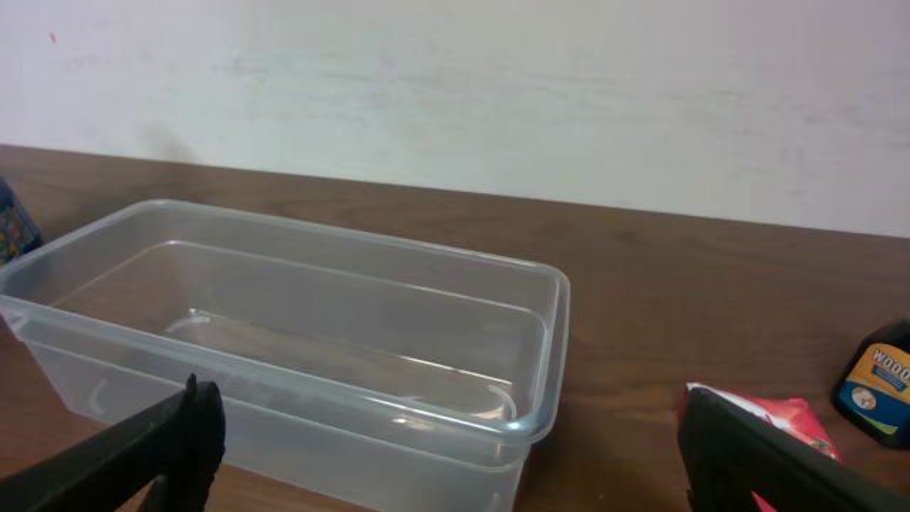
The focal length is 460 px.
Operator: From the wrist camera's view, which side of the small bottle near <870, 397> faces toward the gripper: right or left?
Robot: Left
Operator: If the robot turns its camera a little to the right, does the small bottle near <870, 397> move toward the middle of the view?
Robot: Yes
